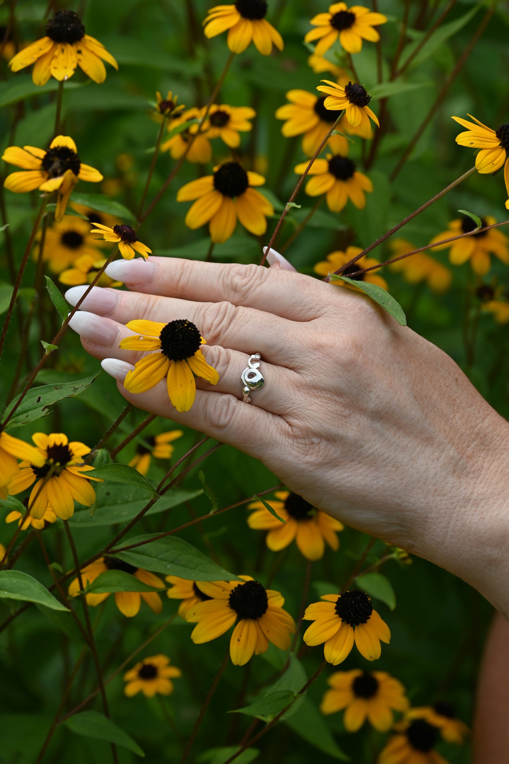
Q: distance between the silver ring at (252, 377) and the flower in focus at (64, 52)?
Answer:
About 16.7 cm
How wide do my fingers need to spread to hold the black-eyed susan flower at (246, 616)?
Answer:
About 4.0 cm
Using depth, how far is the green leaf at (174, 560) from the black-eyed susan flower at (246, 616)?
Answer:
About 3.8 cm
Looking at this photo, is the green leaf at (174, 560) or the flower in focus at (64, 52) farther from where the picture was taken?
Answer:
The flower in focus
